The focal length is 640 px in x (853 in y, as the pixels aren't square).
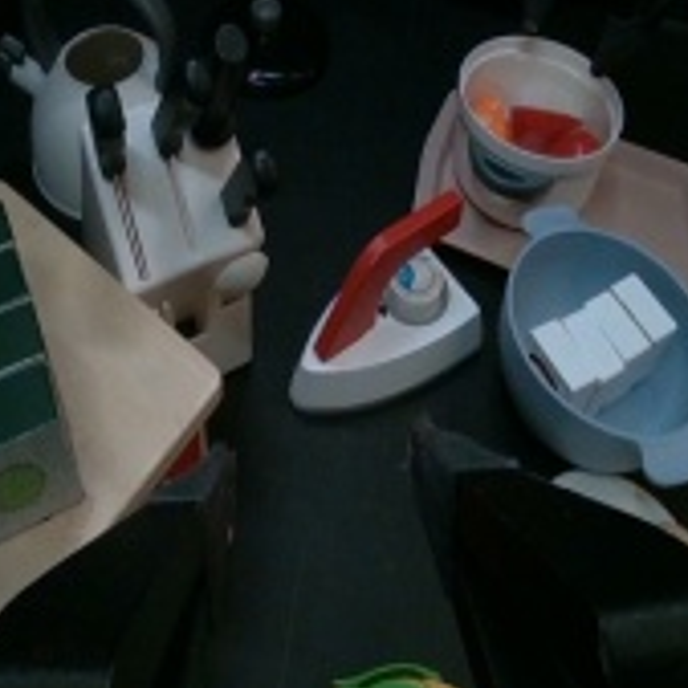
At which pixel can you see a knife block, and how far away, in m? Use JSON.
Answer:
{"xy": [177, 185], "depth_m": 0.349}

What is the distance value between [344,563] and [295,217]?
8.56 inches

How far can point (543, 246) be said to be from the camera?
43.0 centimetres

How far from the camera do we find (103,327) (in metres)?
0.311

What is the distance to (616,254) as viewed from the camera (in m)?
0.439

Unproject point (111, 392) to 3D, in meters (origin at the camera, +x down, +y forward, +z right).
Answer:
(0.017, 0.294, -0.109)

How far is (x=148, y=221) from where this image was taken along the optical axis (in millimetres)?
339

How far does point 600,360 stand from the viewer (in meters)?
0.399

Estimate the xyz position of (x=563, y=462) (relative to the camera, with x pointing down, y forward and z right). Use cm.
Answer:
(5.6, 40.7, 13.8)

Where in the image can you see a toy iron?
(392,287)

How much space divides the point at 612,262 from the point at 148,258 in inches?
12.00

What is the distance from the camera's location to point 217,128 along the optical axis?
350 millimetres

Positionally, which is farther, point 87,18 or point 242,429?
point 87,18

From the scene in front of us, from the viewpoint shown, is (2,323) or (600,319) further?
(600,319)

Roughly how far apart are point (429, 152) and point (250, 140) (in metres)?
0.150

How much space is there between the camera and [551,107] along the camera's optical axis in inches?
20.62

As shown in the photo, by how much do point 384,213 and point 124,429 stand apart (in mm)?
281

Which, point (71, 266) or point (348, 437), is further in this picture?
point (348, 437)

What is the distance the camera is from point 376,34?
62.7 centimetres
